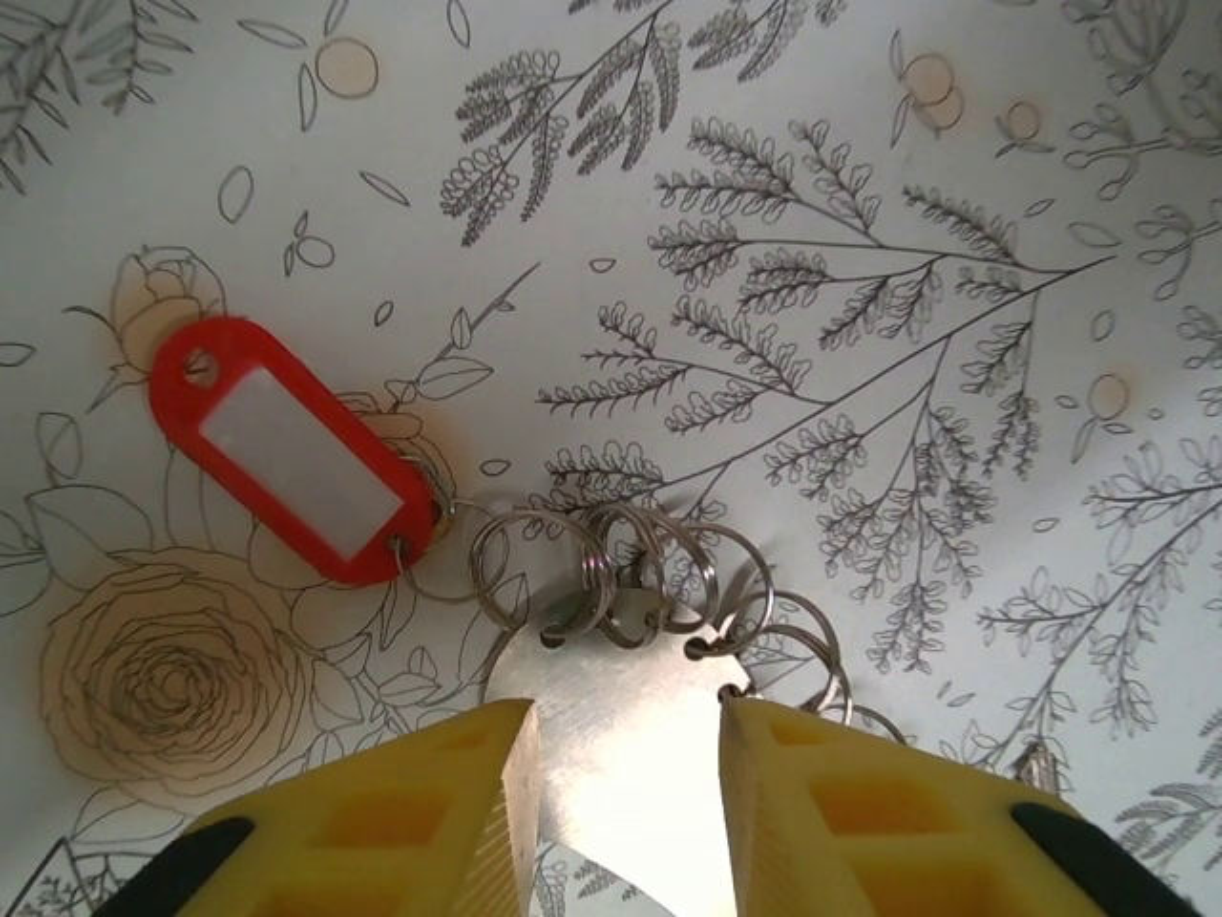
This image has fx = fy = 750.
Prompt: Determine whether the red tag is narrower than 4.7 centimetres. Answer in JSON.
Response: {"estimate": true}

